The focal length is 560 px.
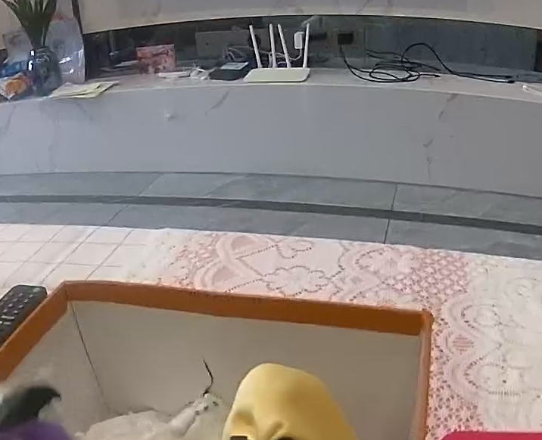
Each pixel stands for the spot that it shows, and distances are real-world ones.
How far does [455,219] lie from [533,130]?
35.6cm

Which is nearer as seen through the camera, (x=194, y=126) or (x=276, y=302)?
(x=276, y=302)

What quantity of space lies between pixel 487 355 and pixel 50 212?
4.995ft

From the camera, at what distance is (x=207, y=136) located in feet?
5.71

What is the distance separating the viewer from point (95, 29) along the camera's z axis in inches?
76.03

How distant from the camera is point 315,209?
5.039 ft

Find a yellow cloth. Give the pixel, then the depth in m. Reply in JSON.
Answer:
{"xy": [282, 405], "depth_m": 0.129}

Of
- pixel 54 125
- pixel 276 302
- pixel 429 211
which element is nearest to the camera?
pixel 276 302

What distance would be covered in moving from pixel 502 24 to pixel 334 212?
808 millimetres

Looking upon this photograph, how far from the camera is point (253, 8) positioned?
69.35 inches

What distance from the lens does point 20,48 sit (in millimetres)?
1965

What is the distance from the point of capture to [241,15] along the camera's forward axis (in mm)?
1784

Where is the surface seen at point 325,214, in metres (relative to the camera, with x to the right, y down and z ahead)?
(0.143, -0.016, 1.508)

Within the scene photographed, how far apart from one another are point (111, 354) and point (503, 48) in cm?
165.3

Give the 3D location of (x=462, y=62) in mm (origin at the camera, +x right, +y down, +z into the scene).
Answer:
(592, -513, 1676)

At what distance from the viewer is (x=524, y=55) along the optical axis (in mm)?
1602

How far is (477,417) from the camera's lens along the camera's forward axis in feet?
1.10

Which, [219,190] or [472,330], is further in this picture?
[219,190]
